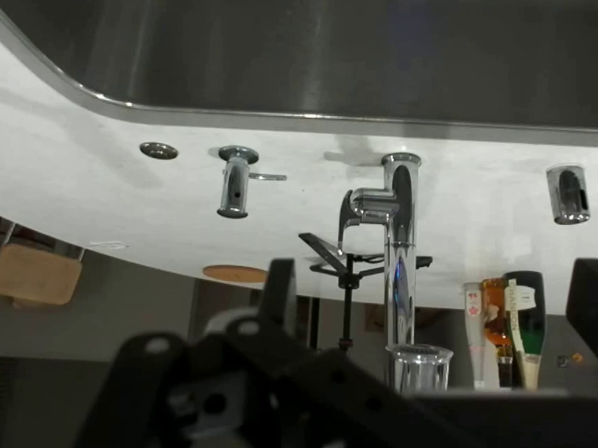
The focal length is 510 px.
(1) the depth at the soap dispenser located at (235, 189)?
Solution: about 61.4 centimetres
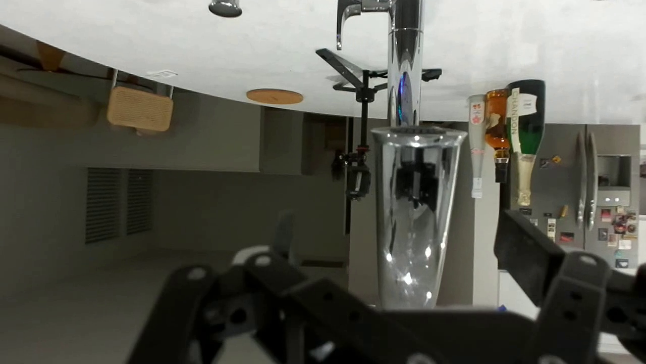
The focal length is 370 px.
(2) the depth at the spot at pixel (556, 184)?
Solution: about 304.9 centimetres
